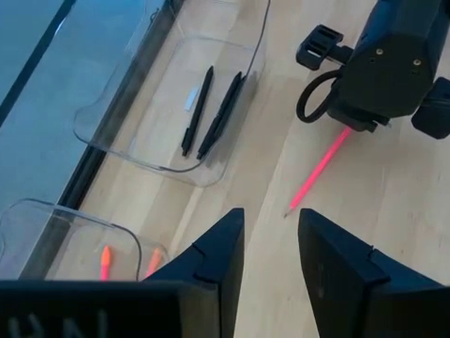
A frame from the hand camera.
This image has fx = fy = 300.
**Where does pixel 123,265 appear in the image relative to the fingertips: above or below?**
Below.

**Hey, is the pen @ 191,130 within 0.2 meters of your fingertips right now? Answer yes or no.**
No.

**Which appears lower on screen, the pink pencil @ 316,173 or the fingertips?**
The fingertips.

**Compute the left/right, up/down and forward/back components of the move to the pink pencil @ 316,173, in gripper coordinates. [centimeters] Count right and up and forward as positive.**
[8.2, -8.3, 28.2]

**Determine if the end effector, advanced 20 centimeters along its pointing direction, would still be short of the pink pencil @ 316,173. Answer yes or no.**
Yes.

